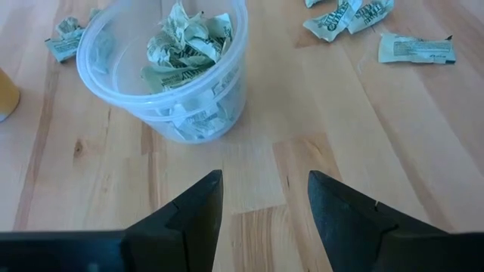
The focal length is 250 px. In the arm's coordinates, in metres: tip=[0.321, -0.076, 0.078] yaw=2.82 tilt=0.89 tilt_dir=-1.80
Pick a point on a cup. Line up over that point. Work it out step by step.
Cup: at (113, 75)
Spot straight below the gripper: (271, 218)
Offset right in the image: about -0.095 m
Offset up in the image: about 0.076 m
Image right, in the arm's axes = (cos(yaw), sin(yaw)) = (cos(2.82), sin(2.82)) = (-0.949, 0.316)
Image up, in the arm's axes = (-sin(yaw), cos(yaw)) = (-0.316, -0.949)
Move = offset right * image right + offset up * image up = -0.095 * (-0.949, 0.316) + 0.076 * (-0.316, -0.949) = (0.066, -0.102) m
Target = tip + move = (0.321, -0.076) + (0.066, -0.102) = (0.387, -0.178) m
Distance to move = sqrt(0.066^2 + (-0.102)^2) = 0.121 m
Lined up already (within 0.02 m)? 0.121 >= 0.02, so no
